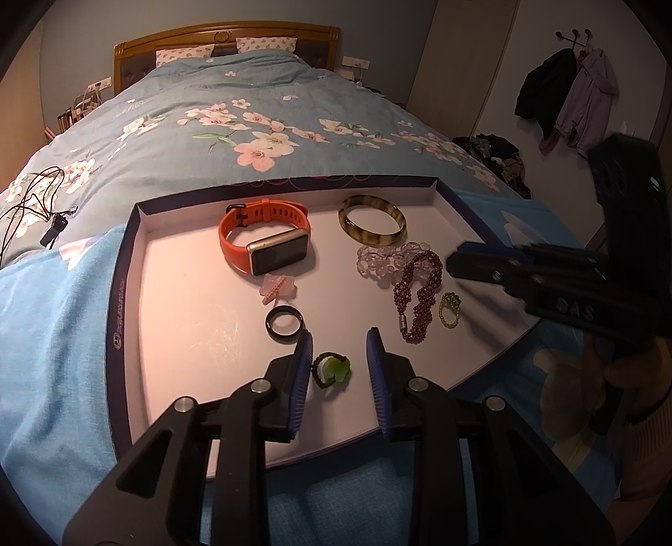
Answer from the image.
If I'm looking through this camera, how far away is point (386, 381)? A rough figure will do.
Around 8 centimeters

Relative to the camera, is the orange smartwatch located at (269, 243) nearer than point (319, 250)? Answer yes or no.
Yes

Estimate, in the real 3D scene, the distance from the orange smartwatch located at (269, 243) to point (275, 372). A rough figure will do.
Around 8 centimeters

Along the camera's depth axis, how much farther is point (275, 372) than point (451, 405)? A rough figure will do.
Around 3 centimeters

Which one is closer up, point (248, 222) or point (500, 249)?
Point (500, 249)

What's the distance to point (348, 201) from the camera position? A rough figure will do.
Around 23 centimeters

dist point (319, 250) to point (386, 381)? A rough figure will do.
Around 13 centimeters

